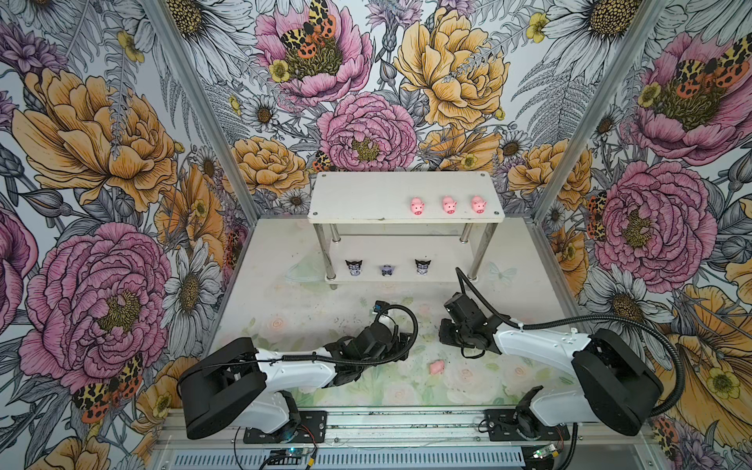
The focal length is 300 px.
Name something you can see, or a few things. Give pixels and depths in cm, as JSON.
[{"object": "black purple figure toy", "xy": [422, 266], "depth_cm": 94.2}, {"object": "small purple figure toy", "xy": [386, 271], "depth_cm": 94.0}, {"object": "purple black-eared figure toy", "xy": [355, 270], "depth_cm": 94.2}]
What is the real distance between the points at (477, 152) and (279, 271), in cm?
81.5
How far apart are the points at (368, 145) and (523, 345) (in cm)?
76.8
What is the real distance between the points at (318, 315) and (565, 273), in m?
0.912
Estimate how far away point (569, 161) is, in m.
1.054
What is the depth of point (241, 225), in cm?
116.9
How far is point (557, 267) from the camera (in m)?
1.139
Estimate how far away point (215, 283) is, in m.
0.983
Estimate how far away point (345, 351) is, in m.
0.675
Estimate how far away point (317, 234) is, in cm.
78.9
